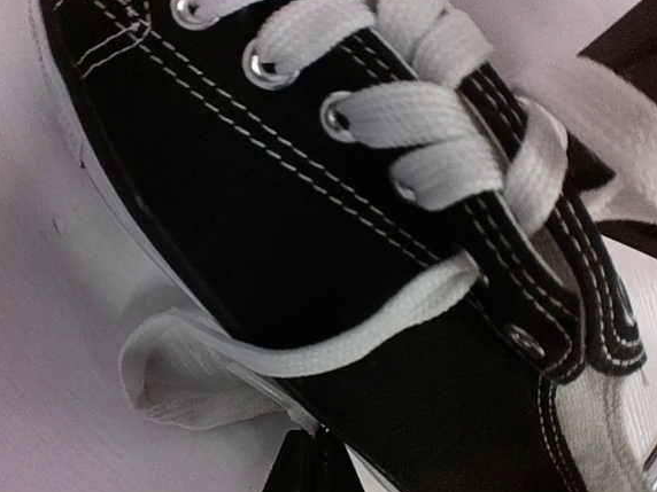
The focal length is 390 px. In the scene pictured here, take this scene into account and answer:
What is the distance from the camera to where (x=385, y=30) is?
0.066 metres

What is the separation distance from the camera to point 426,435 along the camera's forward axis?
0.267 feet

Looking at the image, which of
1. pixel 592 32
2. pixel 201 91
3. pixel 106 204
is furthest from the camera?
pixel 592 32

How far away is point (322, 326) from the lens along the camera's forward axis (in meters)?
0.074

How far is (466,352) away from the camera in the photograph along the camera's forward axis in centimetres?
8.1

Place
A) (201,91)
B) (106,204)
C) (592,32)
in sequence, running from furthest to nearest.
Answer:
(592,32) > (106,204) > (201,91)

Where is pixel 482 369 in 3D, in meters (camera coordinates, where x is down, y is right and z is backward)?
(0.028, 0.036, -0.082)

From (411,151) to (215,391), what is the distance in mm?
74

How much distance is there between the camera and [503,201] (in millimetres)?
68

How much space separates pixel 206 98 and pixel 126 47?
1.9 cm

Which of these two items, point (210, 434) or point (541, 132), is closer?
point (541, 132)

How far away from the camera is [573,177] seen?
0.228 ft

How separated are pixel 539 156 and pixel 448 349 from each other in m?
0.044

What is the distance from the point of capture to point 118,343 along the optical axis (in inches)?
3.44

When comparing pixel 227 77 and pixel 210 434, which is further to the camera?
pixel 210 434

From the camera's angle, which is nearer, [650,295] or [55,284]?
[55,284]

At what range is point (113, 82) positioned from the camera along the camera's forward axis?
2.40 inches

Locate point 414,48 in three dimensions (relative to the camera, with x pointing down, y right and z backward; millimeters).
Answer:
(-37, 16, -66)

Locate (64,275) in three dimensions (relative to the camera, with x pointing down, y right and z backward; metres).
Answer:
(0.008, -0.066, -0.083)

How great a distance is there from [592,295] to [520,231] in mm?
22

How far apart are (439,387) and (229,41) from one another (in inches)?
3.27

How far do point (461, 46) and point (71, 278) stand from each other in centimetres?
10.3

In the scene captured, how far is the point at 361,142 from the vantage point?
71 millimetres
